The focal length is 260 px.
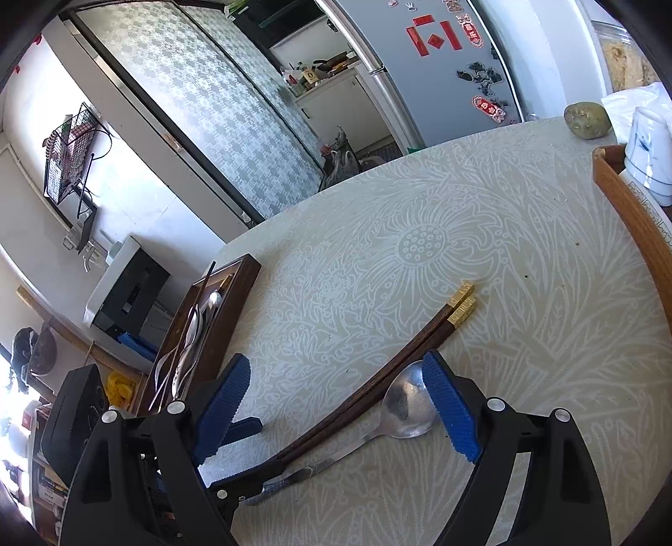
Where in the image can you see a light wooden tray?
[630, 219]

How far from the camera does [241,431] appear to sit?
0.172 m

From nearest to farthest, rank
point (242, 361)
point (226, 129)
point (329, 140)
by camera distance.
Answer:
1. point (242, 361)
2. point (226, 129)
3. point (329, 140)

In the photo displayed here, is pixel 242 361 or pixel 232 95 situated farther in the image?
pixel 232 95

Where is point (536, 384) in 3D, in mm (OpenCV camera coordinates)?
(107, 54, 98)

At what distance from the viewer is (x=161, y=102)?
2.155 feet

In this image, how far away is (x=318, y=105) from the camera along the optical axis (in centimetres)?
168.9

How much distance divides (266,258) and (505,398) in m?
0.336

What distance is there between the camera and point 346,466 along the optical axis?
129 mm

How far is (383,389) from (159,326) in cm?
126.3

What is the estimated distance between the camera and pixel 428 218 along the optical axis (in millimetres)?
225

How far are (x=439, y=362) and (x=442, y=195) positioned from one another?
0.629 ft

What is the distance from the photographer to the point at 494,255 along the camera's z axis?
16.1 centimetres

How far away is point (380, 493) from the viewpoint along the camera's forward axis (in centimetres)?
10.8

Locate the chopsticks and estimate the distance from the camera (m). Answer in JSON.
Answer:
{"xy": [403, 357], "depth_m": 0.153}

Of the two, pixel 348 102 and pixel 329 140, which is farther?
pixel 329 140

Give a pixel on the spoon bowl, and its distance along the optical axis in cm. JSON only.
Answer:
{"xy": [403, 408], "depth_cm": 13.2}

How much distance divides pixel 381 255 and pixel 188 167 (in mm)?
818

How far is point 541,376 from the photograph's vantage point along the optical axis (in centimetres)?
9.8

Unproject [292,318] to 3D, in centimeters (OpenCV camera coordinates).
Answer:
(-4.2, 3.4, 24.8)

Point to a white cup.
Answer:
(649, 147)
